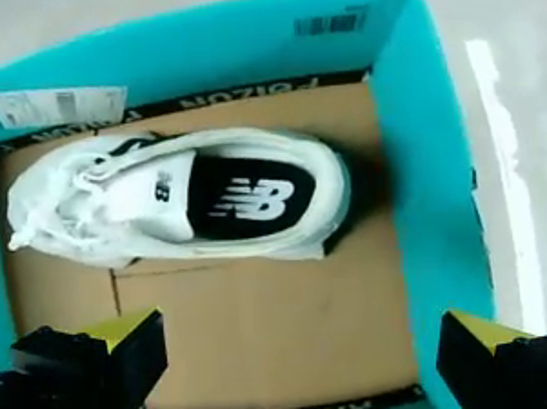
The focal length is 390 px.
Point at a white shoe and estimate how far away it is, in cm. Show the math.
Position in the image: (184, 197)
Opposite edges: (177, 137), (182, 259)
Span in pixels = √((182 − 177)² + (259 − 137)²) = 122 px
Physical span ≈ 7.4 cm
Distance = focal length × physical span ÷ span in pixels = 390 × 7.4 ÷ 122 = 23.7 cm
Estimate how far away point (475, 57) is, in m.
1.158
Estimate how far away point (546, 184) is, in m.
1.105
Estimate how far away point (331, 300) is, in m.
0.304
